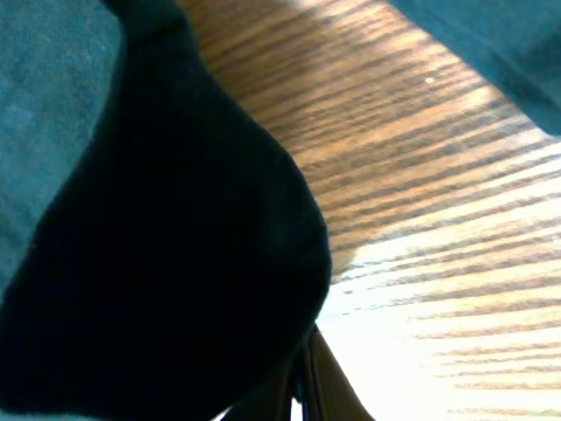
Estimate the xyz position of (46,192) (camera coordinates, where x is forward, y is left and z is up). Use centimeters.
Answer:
(10.2, 6.2, 0.5)

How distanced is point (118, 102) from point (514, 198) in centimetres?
9.1

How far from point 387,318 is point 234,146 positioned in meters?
0.07

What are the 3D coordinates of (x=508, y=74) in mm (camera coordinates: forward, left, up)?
(68, -42, 25)

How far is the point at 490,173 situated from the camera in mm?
81

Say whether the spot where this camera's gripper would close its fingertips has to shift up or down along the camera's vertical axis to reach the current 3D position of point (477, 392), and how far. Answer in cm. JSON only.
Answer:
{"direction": "down", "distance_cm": 2.8}

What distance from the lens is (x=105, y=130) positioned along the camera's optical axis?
0.09 m

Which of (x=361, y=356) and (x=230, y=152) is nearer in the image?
(x=230, y=152)

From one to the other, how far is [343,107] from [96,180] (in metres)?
0.06

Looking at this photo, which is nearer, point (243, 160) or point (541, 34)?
point (541, 34)

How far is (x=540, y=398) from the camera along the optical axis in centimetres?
12.1

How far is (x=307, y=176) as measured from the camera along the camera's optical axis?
0.09 m

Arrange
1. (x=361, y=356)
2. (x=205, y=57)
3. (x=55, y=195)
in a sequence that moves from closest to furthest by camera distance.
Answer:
(x=205, y=57) → (x=55, y=195) → (x=361, y=356)

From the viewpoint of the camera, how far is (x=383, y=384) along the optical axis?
0.448 feet

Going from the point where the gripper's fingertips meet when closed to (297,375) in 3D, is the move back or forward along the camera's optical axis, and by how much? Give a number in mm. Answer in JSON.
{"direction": "back", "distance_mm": 17}

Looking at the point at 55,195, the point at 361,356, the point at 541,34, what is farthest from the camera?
the point at 361,356

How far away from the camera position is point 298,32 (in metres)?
0.07

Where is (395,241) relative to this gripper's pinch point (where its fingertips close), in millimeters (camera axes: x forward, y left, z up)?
(3, -26, 26)

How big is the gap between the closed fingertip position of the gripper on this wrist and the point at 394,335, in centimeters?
4.1

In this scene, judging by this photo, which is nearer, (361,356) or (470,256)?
(470,256)

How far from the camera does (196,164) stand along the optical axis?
9.1 cm

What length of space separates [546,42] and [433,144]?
0.087 feet

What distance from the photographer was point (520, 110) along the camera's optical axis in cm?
7.2

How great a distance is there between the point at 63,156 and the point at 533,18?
0.10m

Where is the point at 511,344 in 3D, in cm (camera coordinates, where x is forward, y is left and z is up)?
(11.0, -6.9, -4.0)

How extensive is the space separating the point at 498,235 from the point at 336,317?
0.180ft

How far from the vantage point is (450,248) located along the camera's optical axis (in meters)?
0.10
